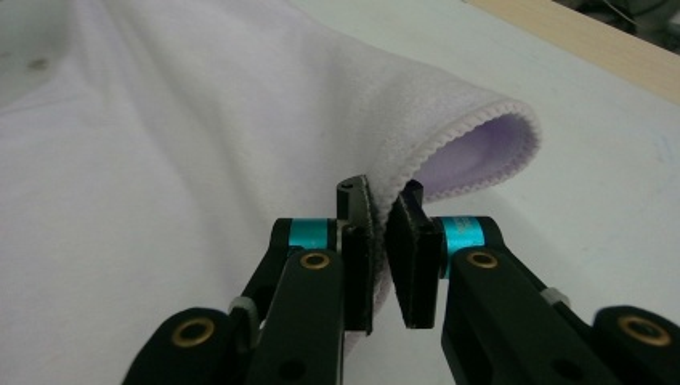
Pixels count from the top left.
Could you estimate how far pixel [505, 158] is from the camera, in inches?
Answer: I'd say 5.8 inches.
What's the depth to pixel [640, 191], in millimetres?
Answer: Around 193 millimetres.
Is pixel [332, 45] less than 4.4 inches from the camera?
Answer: No.
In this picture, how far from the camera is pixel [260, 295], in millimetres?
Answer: Close to 73 millimetres.
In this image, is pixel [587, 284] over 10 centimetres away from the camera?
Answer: Yes.
